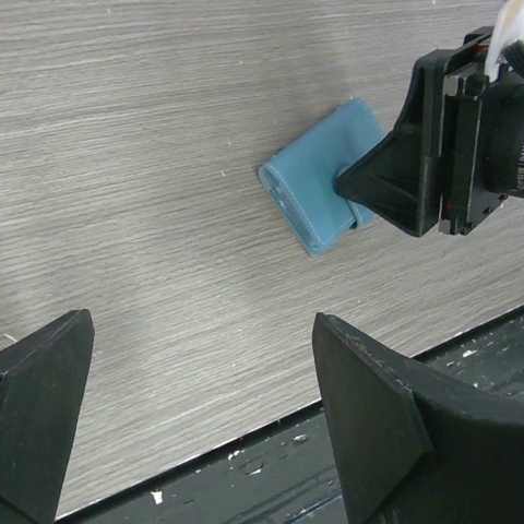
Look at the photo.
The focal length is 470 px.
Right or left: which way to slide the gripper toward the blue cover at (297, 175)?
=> right
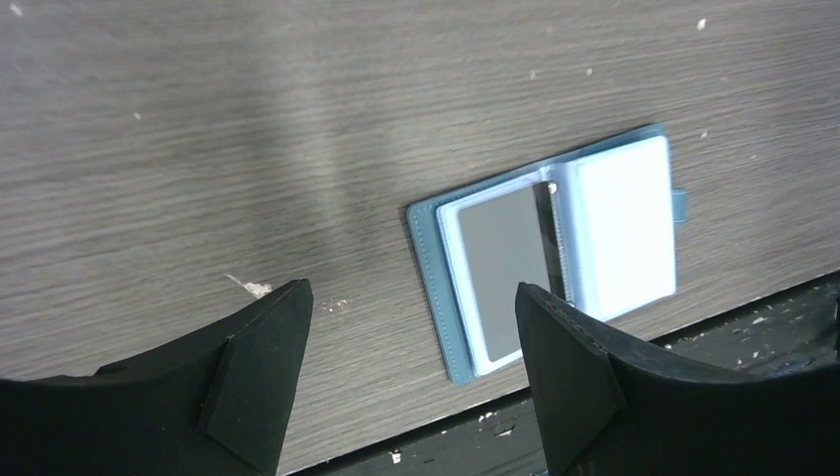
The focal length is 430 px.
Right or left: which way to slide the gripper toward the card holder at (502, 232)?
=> right
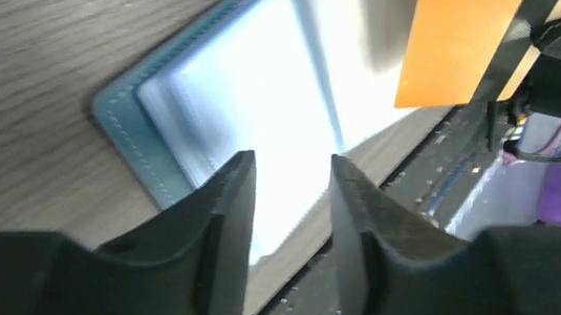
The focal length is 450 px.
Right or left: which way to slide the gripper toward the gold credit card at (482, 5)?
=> right
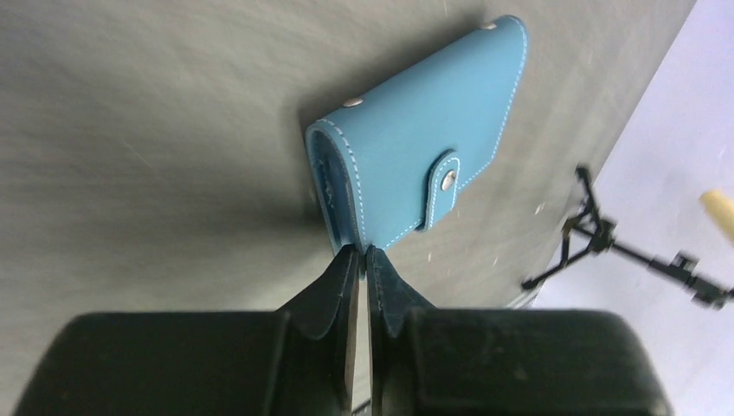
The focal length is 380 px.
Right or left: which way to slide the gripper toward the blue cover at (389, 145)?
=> right
